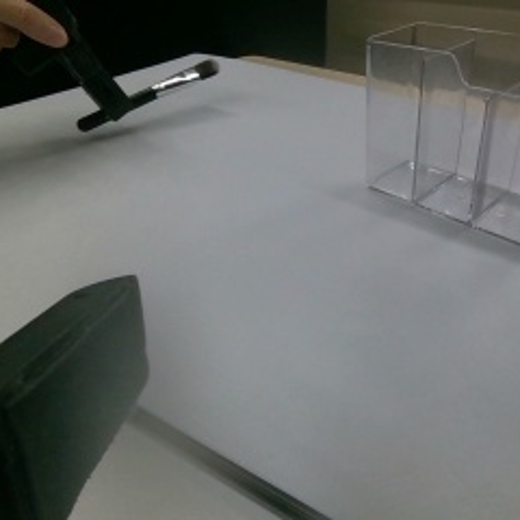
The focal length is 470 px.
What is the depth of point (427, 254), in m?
0.274
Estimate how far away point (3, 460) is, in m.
0.055
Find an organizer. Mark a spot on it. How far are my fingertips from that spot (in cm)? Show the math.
Where the fingertips would meet: at (367, 286), depth ≈ 11.2 cm
Organizer: at (486, 98), depth ≈ 24.6 cm
Forward = object depth - fingertip depth = 24.6 - 11.2 = 13.4 cm
Right of the fingertips ≈ 7.3 cm
Down from the fingertips ≈ -9.0 cm
Distance = sqrt(forward^2 + right^2 + down^2) = sqrt(13.4^2 + 7.3^2 + (-9.0)^2) = 17.7 cm
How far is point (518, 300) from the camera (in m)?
0.241
